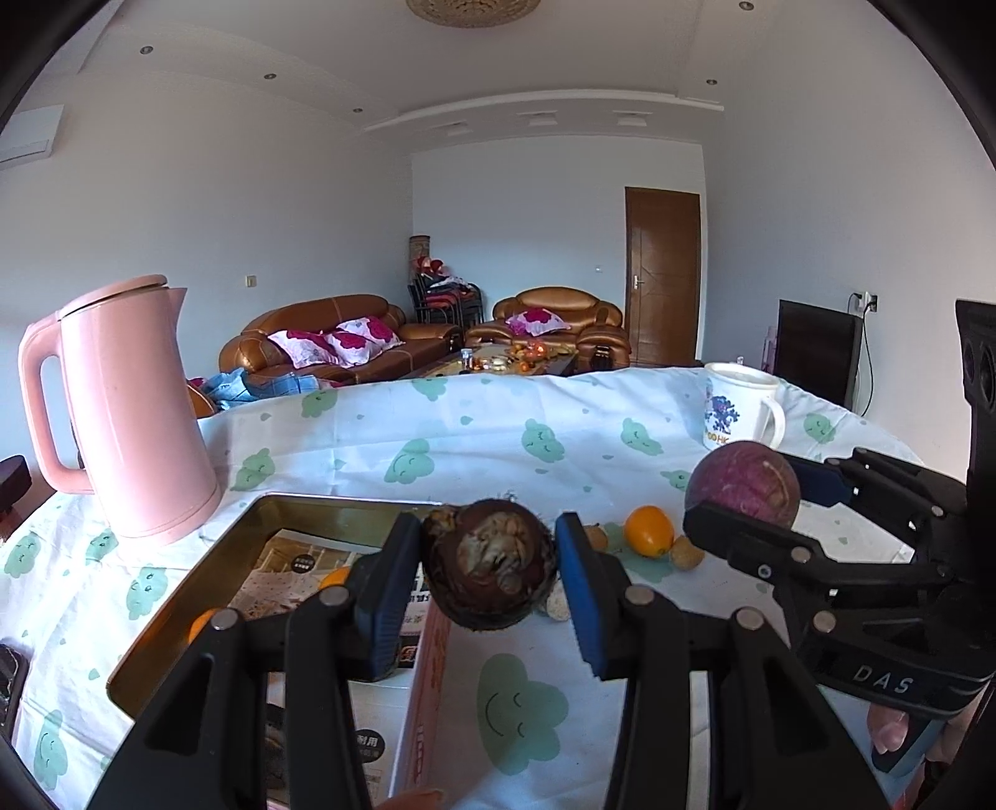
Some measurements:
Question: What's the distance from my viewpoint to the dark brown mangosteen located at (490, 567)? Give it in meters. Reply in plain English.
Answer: The dark brown mangosteen located at (490, 567) sits 0.100 m from the camera.

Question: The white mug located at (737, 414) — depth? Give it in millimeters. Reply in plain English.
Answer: The z-distance from the camera to the white mug located at (737, 414) is 357 mm.

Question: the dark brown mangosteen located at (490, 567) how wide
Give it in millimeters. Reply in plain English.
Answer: The dark brown mangosteen located at (490, 567) is approximately 39 mm in width.

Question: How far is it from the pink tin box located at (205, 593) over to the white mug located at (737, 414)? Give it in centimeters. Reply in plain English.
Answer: The distance separating the pink tin box located at (205, 593) and the white mug located at (737, 414) is roughly 50.1 cm.

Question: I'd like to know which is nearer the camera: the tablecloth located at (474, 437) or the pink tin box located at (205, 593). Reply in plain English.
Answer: Comparing how far the tablecloth located at (474, 437) and the pink tin box located at (205, 593) are from the camera, the nearer is the pink tin box.

